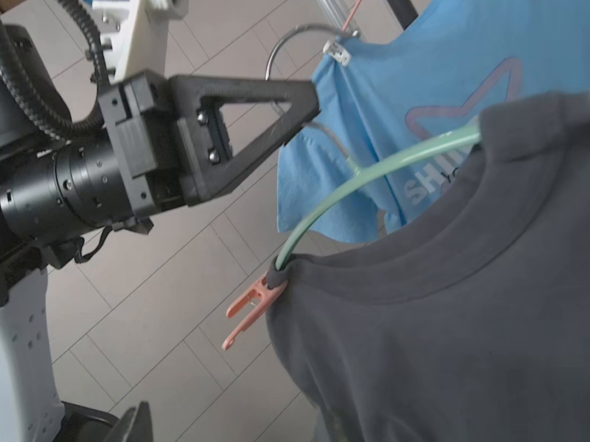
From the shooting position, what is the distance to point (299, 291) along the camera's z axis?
251mm

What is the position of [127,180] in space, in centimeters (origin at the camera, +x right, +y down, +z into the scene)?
(-9.3, -2.1, 18.9)

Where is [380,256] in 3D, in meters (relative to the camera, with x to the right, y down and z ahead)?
(0.047, 0.019, 0.226)

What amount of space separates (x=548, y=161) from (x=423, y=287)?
7.8cm

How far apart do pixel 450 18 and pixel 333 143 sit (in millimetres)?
179

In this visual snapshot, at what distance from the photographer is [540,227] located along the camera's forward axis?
0.175 meters

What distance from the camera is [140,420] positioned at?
83mm

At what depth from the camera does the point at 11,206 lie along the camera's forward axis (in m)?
0.211

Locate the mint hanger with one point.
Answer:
(377, 175)

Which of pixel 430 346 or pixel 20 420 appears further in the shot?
pixel 20 420

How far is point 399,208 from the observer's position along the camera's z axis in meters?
0.522

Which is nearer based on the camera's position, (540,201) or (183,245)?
(540,201)

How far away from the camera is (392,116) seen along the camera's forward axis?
484mm

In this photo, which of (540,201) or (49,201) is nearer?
(540,201)

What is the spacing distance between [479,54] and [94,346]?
0.718 metres

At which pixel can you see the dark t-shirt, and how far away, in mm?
(547, 320), 181 mm

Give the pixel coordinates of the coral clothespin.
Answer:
(264, 296)

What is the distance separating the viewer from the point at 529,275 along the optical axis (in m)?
0.181

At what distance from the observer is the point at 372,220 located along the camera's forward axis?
0.538 meters

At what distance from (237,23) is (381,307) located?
659mm
